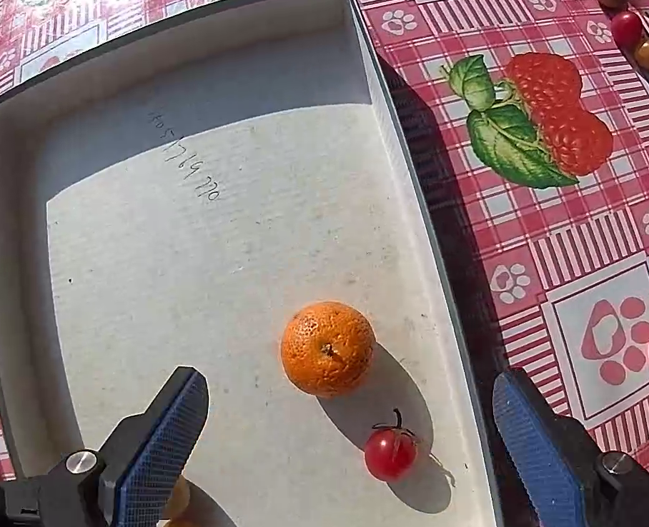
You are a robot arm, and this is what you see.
nearer the camera? the point at (572,432) or the point at (597,315)
the point at (572,432)

Depth reading at the point at (419,377)? Answer in inches. A rough figure will do.
7 inches

Need depth of the point at (42,198) from the camera. Answer in inches. A rough figure will do.
8 inches

Is the point at (180,378) or is the point at (349,323) the farther one from the camera?
the point at (349,323)

How far is the point at (154,288) from where the picture was taken? Answer in inches. A rough figure will do.
8 inches

How far from the point at (154,288) is the point at (42,198)? Answer in inches. A rough figure will do.
4 inches

distance the point at (180,378) and the point at (597,315)
Answer in inches. A rough figure will do.
7 inches

